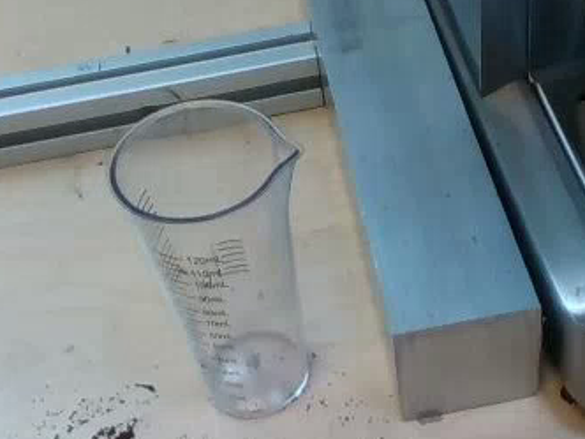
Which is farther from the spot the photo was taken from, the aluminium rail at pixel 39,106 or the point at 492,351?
the aluminium rail at pixel 39,106
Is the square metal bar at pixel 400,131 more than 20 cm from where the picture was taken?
yep
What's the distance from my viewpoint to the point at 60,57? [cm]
57.2 cm
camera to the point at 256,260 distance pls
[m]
0.333 m
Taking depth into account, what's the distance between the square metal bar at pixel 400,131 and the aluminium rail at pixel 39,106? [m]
0.175 m
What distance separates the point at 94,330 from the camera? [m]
0.437 m
